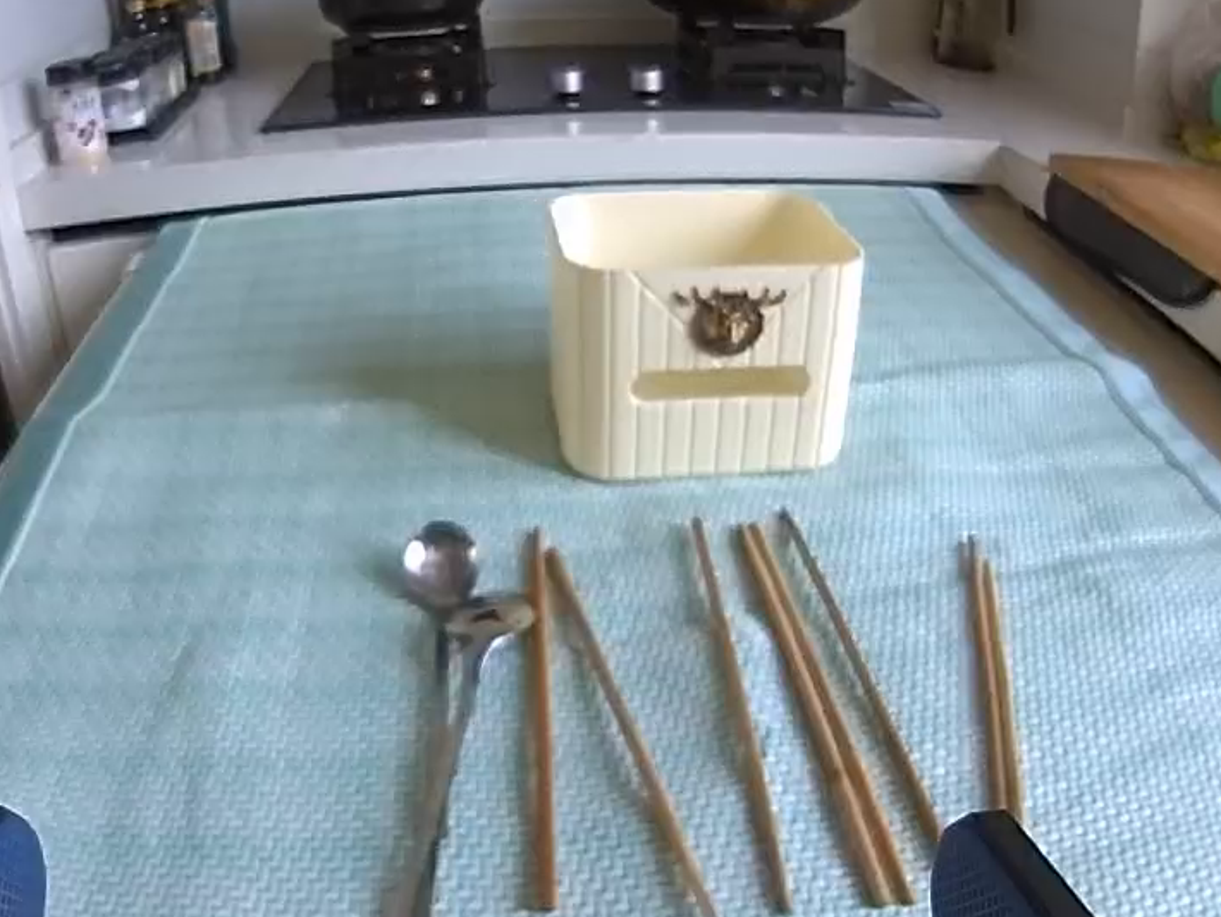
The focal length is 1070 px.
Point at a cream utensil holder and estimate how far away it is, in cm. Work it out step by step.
Pixel: (705, 319)
Endpoints: (551, 334), (855, 334)
Size in the image = 855 − 551 = 304 px
True size ≈ 16.3 cm
Distance from the camera = focal length × true size / size in the image = 1070 × 16.3 / 304 = 57.4 cm
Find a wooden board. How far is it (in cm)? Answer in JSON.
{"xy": [1211, 217], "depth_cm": 73.2}
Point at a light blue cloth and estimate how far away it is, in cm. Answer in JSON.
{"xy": [169, 652], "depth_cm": 48.3}
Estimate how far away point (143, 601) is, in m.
0.517
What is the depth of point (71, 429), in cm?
65.8
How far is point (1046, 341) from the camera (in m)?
0.715
